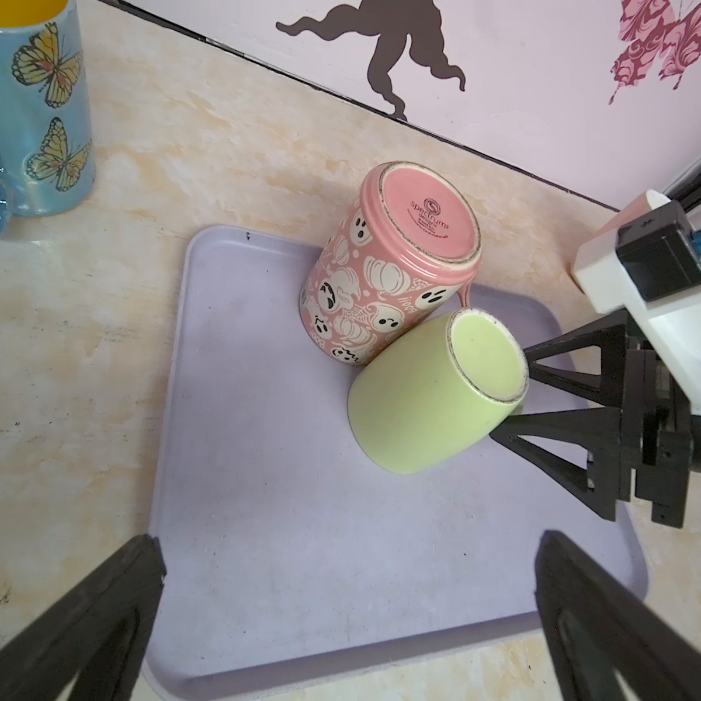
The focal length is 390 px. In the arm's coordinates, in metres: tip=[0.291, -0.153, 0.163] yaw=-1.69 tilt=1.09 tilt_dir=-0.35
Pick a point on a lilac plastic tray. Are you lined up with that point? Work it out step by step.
Lilac plastic tray: pixel (263, 547)
Where the gripper would land, going straight down: (232, 583)
Error right in the image ≈ 0.014 m
Error up in the image ≈ 0.017 m
Image right, in the arm's axes = (cos(yaw), sin(yaw)) = (cos(-1.69), sin(-1.69)) = (-0.119, -0.993)
Image up, in the arm's axes = (-sin(yaw), cos(yaw)) = (0.993, -0.119)
Move = error right × image right + error up × image up = 0.014 × (-0.119, -0.993) + 0.017 × (0.993, -0.119) = (0.015, -0.016) m
Target = tip + move = (0.291, -0.153) + (0.015, -0.016) = (0.306, -0.169) m
Distance to move = √(0.015² + (-0.016)²) = 0.022 m
Lined up (within 0.02 m)? 0.022 ≥ 0.02, so no
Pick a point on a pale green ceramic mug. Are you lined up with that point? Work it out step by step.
Pale green ceramic mug: pixel (432, 395)
Where the gripper would land, going straight down: (232, 583)
Error right in the image ≈ 0.083 m
Error up in the image ≈ 0.084 m
Image right, in the arm's axes = (cos(yaw), sin(yaw)) = (cos(-1.69), sin(-1.69)) = (-0.119, -0.993)
Image up, in the arm's axes = (-sin(yaw), cos(yaw)) = (0.993, -0.119)
Move = error right × image right + error up × image up = 0.083 × (-0.119, -0.993) + 0.084 × (0.993, -0.119) = (0.074, -0.092) m
Target = tip + move = (0.291, -0.153) + (0.074, -0.092) = (0.365, -0.245) m
Distance to move = √(0.074² + (-0.092)²) = 0.118 m
Lined up (within 0.02 m)? 0.118 ≥ 0.02, so no
